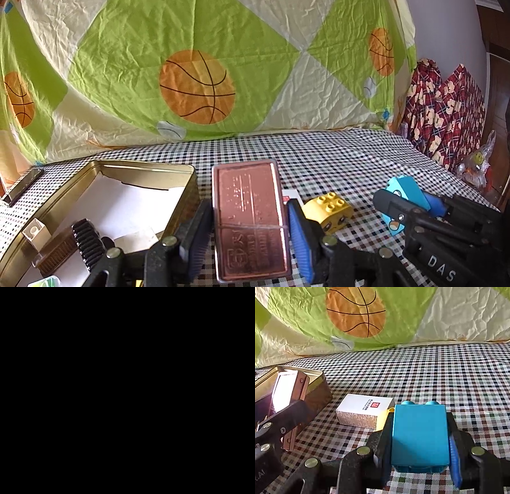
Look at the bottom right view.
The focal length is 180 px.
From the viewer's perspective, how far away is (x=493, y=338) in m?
0.368

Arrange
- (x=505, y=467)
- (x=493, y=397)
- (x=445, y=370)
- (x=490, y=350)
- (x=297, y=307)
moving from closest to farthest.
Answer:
(x=505, y=467) → (x=493, y=397) → (x=445, y=370) → (x=490, y=350) → (x=297, y=307)

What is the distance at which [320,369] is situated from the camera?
437mm

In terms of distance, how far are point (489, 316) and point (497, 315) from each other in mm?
22

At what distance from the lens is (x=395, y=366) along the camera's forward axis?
0.377 meters

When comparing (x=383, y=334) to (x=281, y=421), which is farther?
(x=383, y=334)

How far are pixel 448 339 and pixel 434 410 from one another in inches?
14.38

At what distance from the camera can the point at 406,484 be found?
0.157 m

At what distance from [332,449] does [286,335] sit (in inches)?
17.18

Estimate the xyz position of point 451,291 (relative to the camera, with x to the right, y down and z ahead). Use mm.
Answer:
(149, -226, 328)

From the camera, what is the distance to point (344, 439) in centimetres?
22.7

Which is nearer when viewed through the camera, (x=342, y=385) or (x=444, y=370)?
(x=444, y=370)

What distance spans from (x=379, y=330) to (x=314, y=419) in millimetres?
260

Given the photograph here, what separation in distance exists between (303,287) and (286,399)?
1.239ft

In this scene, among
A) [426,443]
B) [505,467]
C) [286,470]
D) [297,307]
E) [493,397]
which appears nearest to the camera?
[505,467]

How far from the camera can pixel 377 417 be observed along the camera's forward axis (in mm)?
218

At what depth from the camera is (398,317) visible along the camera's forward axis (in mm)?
386

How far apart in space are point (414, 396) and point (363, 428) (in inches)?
3.78

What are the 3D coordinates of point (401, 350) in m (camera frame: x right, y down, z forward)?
(0.049, -0.105, 0.447)

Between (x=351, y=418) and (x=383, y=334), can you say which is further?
(x=383, y=334)

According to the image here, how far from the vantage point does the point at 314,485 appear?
2.46 inches

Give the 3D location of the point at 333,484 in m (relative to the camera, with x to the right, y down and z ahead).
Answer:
(-0.025, 0.045, 0.073)

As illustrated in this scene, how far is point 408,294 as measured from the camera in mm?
351
